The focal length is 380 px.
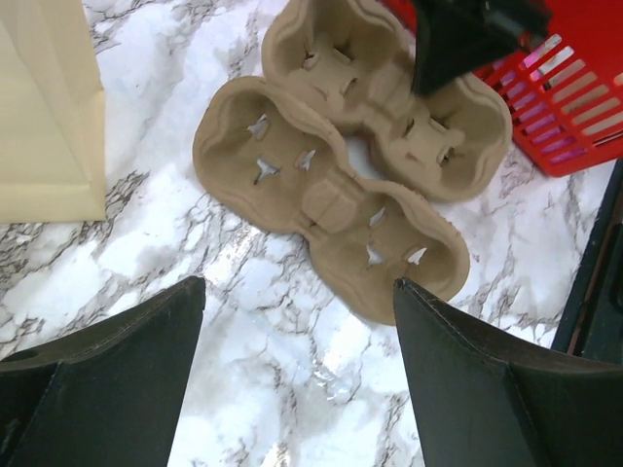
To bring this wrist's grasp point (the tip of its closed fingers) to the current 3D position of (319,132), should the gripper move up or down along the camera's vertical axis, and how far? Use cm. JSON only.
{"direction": "up", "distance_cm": 8.8}

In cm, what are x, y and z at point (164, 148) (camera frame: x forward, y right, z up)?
(30.2, -11.9, 7.1)

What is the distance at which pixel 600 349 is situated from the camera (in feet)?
1.255

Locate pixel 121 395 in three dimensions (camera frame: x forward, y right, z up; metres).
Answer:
(0.087, -0.044, -0.036)

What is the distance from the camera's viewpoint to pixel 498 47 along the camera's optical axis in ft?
0.814

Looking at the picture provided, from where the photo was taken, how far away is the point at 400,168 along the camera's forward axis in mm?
324

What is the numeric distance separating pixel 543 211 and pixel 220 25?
1.258 ft

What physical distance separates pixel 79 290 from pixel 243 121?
162 mm

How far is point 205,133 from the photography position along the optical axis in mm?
266

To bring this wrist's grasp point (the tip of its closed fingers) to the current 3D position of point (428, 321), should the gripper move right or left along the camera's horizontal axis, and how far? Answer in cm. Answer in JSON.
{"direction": "right", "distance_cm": 3.8}

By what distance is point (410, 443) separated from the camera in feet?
0.965

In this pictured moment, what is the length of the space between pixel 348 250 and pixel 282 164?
8.9 centimetres

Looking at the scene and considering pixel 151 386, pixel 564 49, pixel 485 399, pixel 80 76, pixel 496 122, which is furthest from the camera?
pixel 564 49

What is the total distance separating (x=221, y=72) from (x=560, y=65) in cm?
30.4

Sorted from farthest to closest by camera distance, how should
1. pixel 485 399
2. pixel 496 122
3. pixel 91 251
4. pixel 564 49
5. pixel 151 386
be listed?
pixel 564 49 > pixel 496 122 > pixel 91 251 > pixel 151 386 > pixel 485 399

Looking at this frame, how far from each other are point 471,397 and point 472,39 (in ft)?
0.799

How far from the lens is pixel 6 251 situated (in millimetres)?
248

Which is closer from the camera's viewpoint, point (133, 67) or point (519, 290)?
point (133, 67)

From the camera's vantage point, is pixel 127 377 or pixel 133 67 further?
pixel 133 67

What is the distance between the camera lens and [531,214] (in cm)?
40.6

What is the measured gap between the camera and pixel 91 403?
75 millimetres

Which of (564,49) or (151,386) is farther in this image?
(564,49)

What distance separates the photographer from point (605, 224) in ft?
1.445

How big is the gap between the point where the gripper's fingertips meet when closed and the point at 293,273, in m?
0.156

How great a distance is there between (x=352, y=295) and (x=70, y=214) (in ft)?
0.687

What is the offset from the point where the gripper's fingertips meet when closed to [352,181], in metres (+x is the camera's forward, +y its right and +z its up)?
(0.120, 0.034, 0.059)

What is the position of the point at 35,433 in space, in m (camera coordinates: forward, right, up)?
(0.062, -0.045, -0.032)
